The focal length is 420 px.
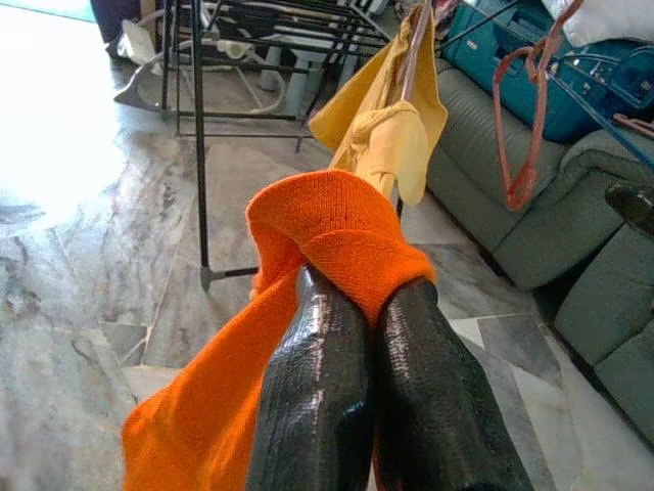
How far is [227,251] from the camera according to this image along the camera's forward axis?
3.708ft

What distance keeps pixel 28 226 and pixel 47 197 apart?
109 mm

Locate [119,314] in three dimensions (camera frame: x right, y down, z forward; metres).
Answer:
(-0.471, 0.154, 0.922)

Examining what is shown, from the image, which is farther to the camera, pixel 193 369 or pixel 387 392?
pixel 193 369

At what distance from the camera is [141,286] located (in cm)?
98.2

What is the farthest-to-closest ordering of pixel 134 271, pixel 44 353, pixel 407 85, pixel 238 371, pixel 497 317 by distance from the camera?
pixel 497 317 > pixel 134 271 > pixel 44 353 > pixel 407 85 > pixel 238 371

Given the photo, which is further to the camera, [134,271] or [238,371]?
[134,271]

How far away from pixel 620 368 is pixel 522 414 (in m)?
0.28

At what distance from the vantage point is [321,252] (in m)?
0.08

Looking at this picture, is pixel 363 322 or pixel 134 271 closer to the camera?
pixel 363 322

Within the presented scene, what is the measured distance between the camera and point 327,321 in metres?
0.07

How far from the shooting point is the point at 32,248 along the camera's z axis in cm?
97.8

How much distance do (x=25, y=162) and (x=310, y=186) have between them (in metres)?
1.38

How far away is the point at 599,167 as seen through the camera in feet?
3.39

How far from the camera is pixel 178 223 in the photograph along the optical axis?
3.769 feet

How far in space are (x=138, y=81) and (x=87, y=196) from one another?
1.622ft

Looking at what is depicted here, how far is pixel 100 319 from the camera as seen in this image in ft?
2.96

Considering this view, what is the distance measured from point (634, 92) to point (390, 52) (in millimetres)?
983

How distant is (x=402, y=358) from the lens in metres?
0.06

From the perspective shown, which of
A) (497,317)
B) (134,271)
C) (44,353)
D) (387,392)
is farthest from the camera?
(497,317)

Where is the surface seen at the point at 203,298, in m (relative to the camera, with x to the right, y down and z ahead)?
(-0.308, 0.128, 1.008)

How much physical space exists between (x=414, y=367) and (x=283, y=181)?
0.157 feet

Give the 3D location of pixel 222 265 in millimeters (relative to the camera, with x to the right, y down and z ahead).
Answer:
(-285, 53, 1092)
